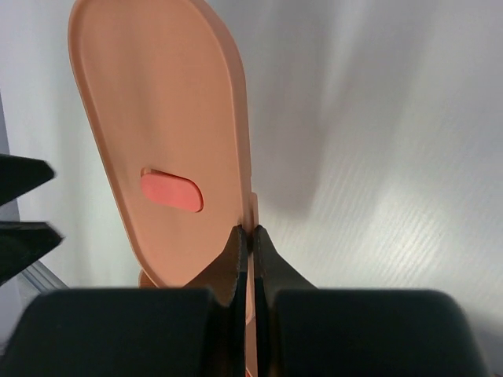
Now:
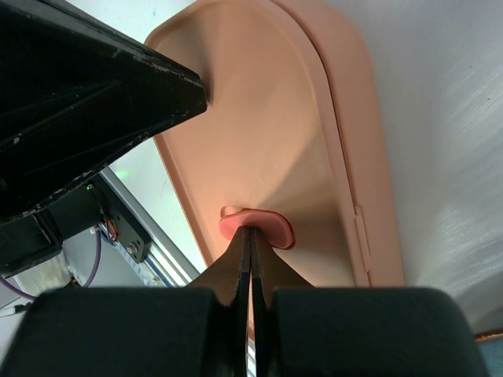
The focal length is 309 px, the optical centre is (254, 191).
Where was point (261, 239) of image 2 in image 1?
on the gripper
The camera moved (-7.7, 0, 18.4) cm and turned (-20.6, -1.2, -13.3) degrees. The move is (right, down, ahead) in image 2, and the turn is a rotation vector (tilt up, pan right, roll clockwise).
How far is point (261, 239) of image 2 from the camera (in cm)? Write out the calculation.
In image 1: it moves with the camera, so can't triangulate
Depth by eye ~ 12.2 cm
